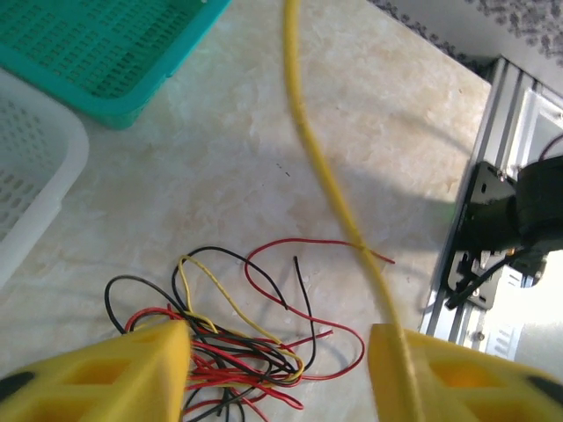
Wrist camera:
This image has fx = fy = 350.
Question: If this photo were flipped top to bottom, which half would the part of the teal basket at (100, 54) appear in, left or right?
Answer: left

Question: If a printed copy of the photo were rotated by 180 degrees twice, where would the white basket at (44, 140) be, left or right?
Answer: left

